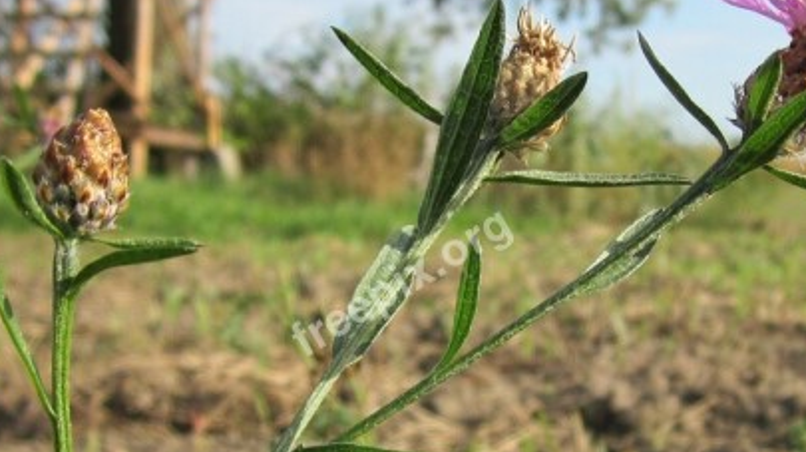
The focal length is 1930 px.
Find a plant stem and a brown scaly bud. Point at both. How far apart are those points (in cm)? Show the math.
Plant stem: pixel (64, 423), depth ~ 19.8 cm
Brown scaly bud: pixel (528, 74), depth ~ 22.2 cm
Gap across the image ~ 6.2 cm
Depth gap = 22.2 - 19.8 = 2.4 cm
Total distance = sqrt(gap across the image**2 + depth gap**2) = sqrt(6.2**2 + 2.4**2) = 6.6 cm
